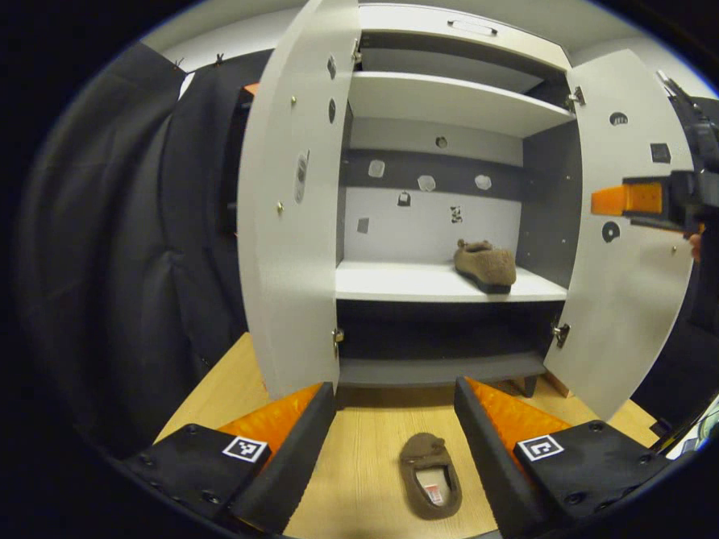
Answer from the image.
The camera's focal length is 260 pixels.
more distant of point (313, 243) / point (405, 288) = point (405, 288)
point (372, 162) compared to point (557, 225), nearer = point (557, 225)
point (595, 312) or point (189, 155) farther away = point (189, 155)
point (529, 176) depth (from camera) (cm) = 54.1
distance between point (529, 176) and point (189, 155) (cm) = 119.7
